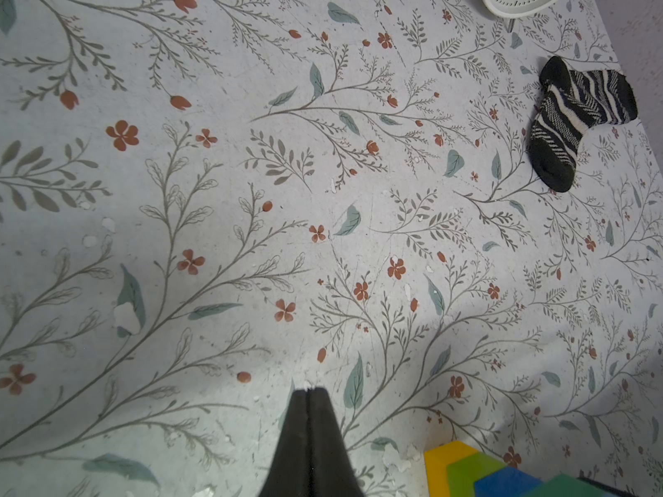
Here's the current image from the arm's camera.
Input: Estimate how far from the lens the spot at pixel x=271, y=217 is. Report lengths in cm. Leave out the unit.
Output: 18.0
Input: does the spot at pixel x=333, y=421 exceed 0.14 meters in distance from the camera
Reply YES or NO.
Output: NO.
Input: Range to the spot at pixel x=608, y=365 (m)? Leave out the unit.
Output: 0.298
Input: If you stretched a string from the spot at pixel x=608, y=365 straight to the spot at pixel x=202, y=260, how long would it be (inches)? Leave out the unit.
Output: 15.5
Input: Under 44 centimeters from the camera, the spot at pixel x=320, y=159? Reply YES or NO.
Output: YES.
